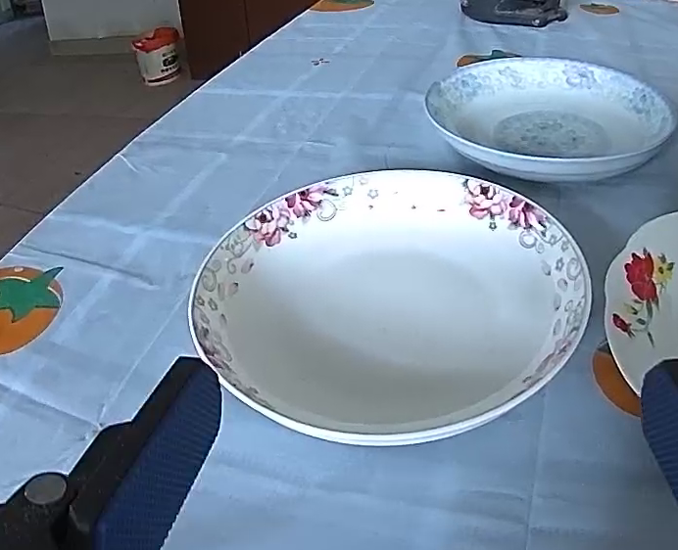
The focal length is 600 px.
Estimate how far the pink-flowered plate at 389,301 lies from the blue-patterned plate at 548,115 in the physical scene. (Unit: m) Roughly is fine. 0.22 metres
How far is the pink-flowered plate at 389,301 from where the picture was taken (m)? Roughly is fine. 0.29 metres
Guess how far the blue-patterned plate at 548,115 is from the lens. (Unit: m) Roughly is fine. 0.41 metres
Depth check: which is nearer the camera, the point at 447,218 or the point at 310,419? the point at 310,419
